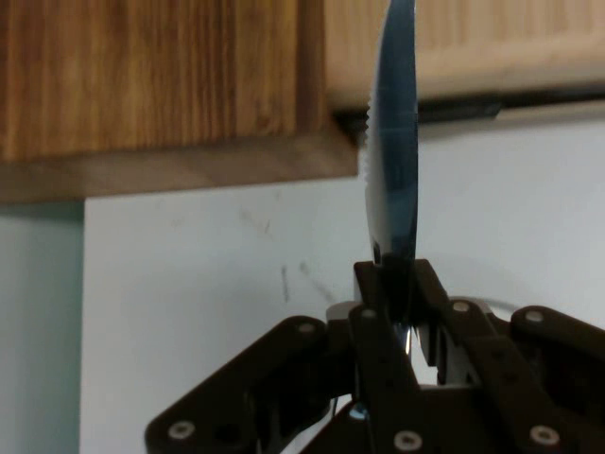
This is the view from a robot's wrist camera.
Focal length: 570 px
At what distance from the camera does the table knife at x=395, y=142 appear? Roughly is fine.
167 millimeters.
Less than 880 millimeters from the camera: is that where the point at x=354, y=19 is?
Yes.
Check if the point at x=52, y=245 is closer to camera than the point at x=266, y=155.
No.
Calculate the distance from the table knife at x=395, y=142 to the point at x=266, y=155. Roughly is fine.
200 millimeters.
depth from camera for the point at x=507, y=271
Roughly is fine.
411 millimeters.
